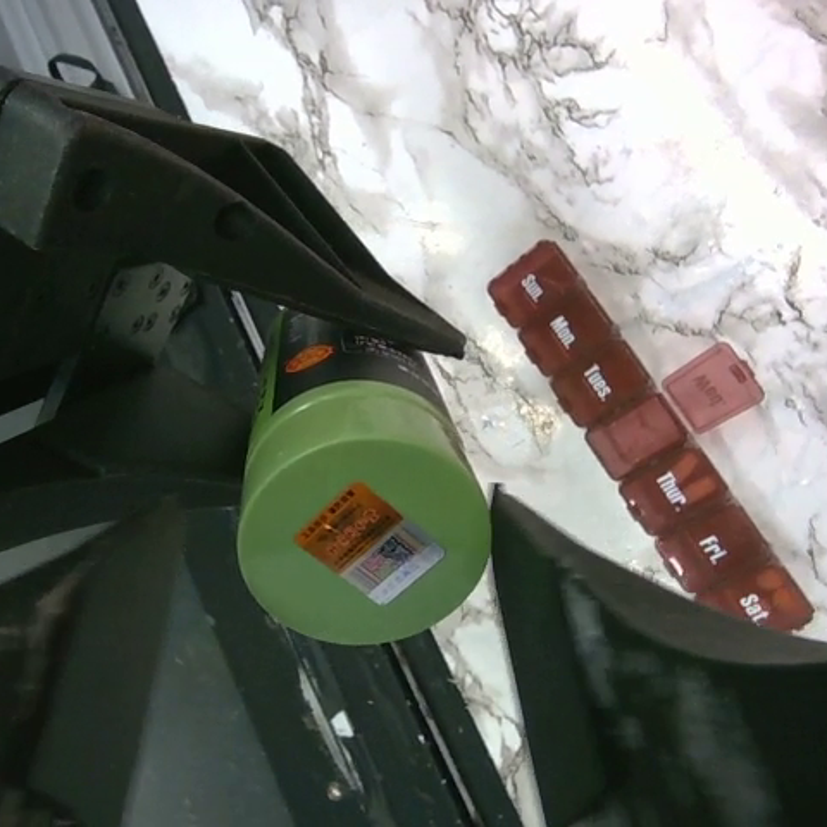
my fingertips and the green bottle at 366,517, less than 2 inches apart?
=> yes
